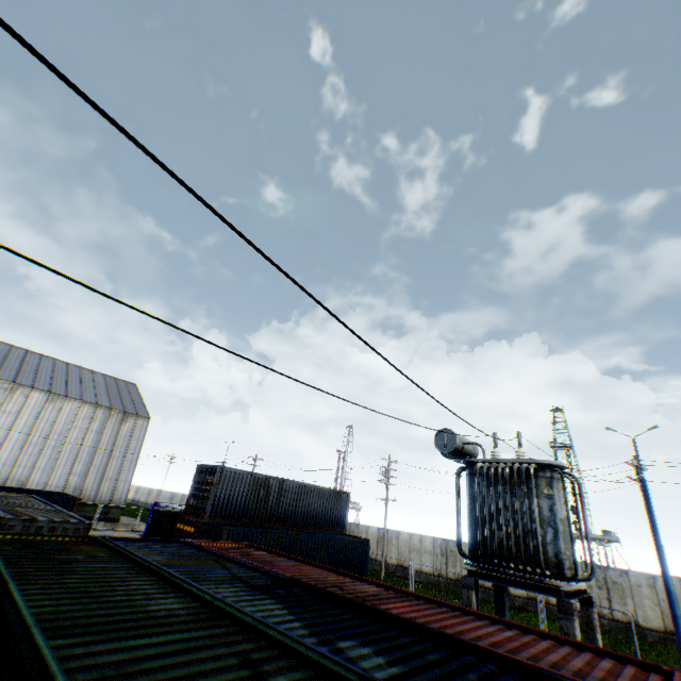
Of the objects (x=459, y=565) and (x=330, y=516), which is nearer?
(x=330, y=516)

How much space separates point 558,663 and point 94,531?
37.7 metres

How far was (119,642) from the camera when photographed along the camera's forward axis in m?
3.88

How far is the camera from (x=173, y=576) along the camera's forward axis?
6738mm

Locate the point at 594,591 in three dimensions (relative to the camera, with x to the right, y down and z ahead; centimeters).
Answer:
(1669, 1648, 2239)

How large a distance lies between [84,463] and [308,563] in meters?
34.6

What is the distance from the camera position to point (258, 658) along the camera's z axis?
13.1 ft

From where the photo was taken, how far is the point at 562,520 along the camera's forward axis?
346 inches

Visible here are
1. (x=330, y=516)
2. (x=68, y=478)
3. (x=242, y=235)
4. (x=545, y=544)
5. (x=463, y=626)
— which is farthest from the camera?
(x=68, y=478)

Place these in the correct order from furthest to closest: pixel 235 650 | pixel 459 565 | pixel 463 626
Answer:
pixel 459 565
pixel 463 626
pixel 235 650

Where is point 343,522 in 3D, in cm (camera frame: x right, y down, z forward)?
(21, 1424, 2658)

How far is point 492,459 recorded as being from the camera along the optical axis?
33.3 feet

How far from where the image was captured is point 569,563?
27.5 feet

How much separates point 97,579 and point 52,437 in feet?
120

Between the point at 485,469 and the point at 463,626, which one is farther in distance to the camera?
the point at 485,469

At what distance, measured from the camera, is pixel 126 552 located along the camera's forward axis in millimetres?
8047

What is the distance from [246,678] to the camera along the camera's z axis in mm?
3541

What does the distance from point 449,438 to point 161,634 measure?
8989 millimetres

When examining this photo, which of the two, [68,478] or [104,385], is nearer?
[68,478]

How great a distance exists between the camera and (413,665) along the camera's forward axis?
173 inches

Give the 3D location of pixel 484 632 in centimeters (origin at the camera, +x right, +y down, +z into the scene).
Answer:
(266, 540, 629)

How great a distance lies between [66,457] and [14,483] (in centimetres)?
408

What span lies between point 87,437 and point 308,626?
1575 inches
